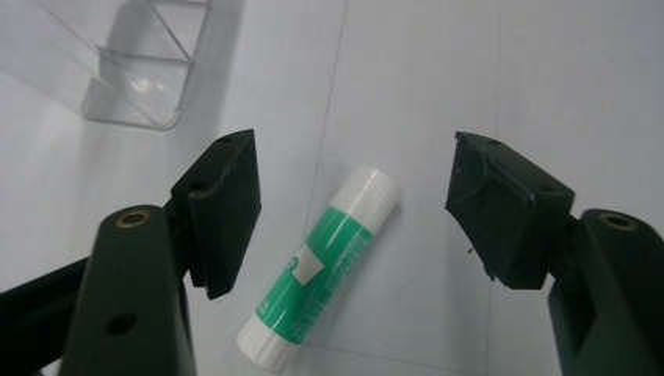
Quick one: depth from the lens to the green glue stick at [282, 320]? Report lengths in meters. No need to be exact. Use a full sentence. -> The green glue stick at [282, 320] is at a depth of 0.14m.
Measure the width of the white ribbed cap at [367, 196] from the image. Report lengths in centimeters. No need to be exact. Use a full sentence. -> The white ribbed cap at [367, 196] has a width of 2cm.
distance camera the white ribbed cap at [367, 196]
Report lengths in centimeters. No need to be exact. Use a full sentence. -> From the lens, the white ribbed cap at [367, 196] is about 15cm away.
